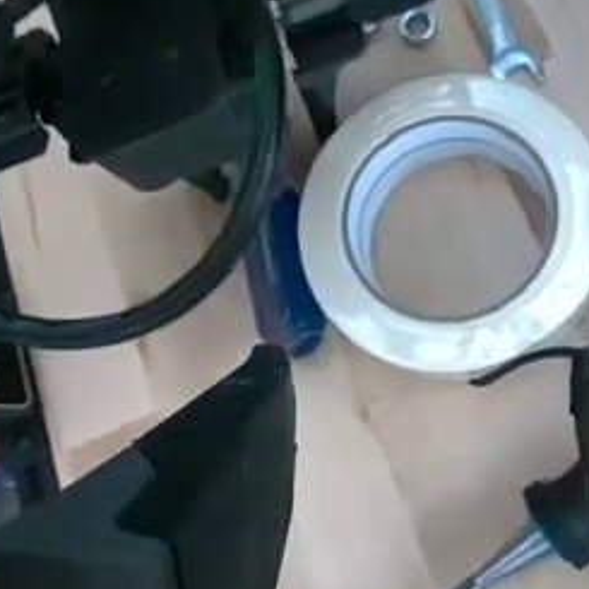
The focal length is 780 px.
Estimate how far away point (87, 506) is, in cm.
6.2
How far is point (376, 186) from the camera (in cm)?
31.6
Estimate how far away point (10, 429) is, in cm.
34.0
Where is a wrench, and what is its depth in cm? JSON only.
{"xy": [513, 58], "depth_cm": 33.8}
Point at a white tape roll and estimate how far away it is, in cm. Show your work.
Pixel: (455, 116)
Edge pixels: (389, 94), (518, 352)
Apparent size = sqrt((518 - 389)^2 + (352 - 94)^2) = 288 px
True size ≈ 11.3 cm
Depth = focal length * true size / apparent size = 780 * 11.3 / 288 = 30.6 cm
